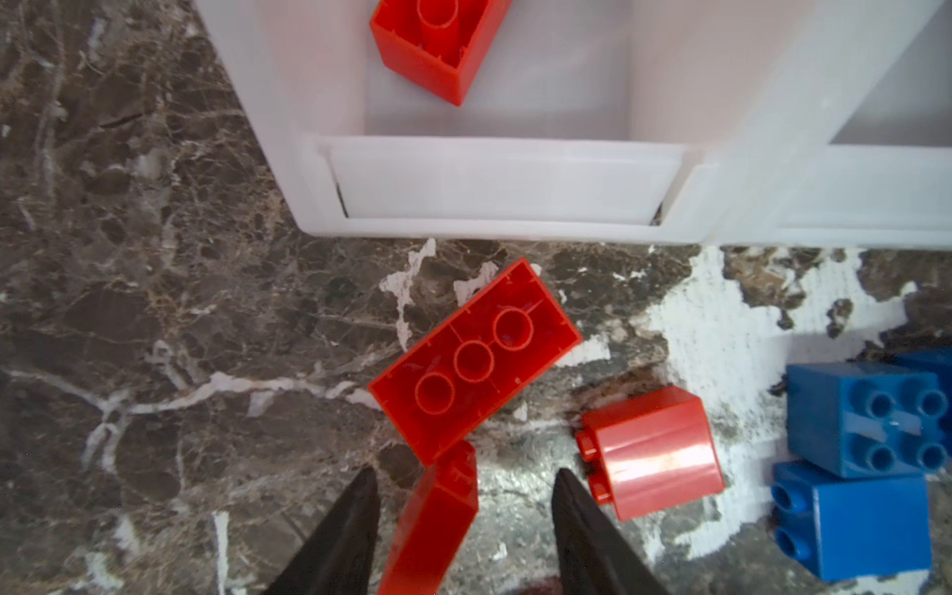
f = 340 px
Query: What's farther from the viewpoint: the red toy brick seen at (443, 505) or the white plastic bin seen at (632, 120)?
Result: The white plastic bin.
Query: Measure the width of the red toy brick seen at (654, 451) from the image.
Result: Approximately 1.6in.
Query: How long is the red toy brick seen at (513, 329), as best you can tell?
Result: Approximately 2.5in.
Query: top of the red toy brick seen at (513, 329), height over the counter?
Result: Approximately 0.9in.
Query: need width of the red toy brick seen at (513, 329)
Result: Approximately 1.2in.
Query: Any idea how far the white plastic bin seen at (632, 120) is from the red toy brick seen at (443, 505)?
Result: Approximately 5.4in.
